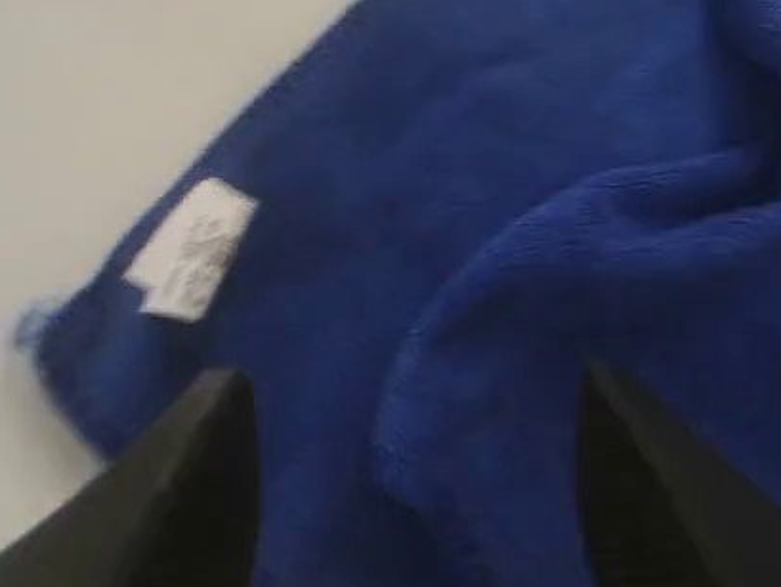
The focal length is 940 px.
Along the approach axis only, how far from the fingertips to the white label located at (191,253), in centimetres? 8.4
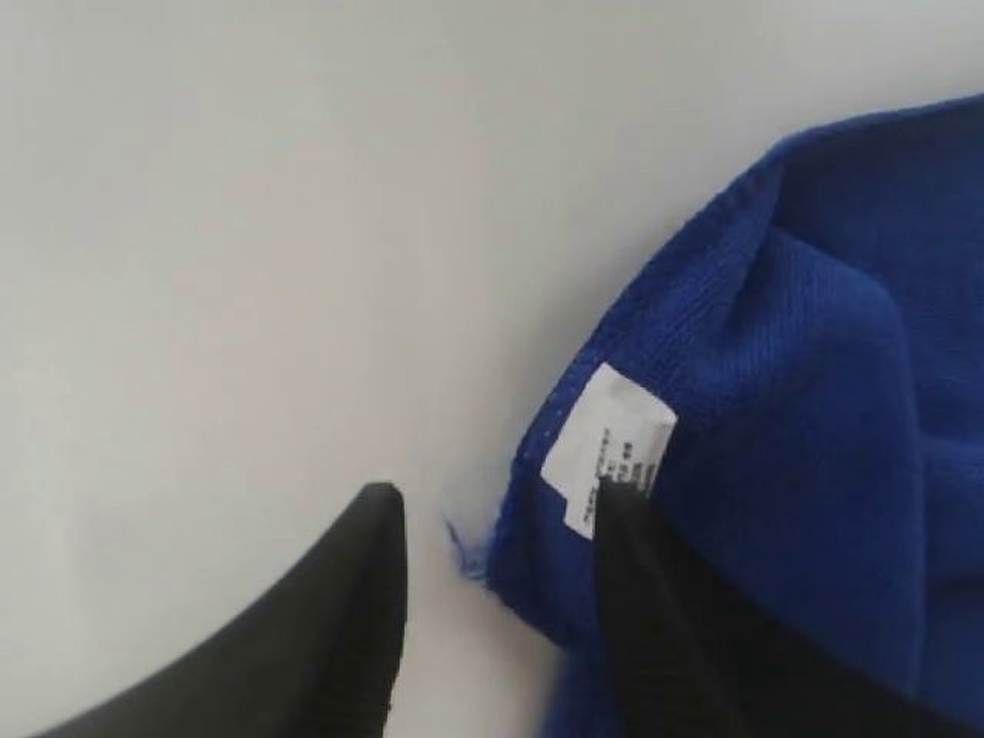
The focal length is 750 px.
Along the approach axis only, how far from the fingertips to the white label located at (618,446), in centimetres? 2.9
